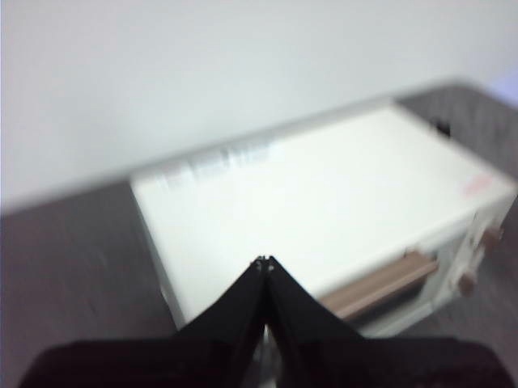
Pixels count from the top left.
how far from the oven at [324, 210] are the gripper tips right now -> around 241mm
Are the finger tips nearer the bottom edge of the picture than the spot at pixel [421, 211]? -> yes
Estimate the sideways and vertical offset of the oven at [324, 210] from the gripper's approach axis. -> right by 56mm / down by 69mm
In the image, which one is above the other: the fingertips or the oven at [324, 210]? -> the oven at [324, 210]
